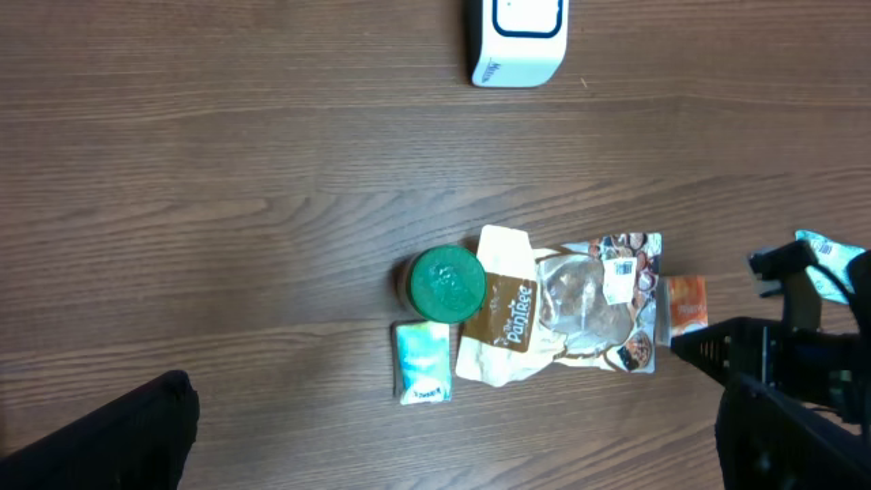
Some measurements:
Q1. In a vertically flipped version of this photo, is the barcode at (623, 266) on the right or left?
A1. Right.

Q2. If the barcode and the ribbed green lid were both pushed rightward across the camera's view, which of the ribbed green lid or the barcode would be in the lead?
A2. The barcode.

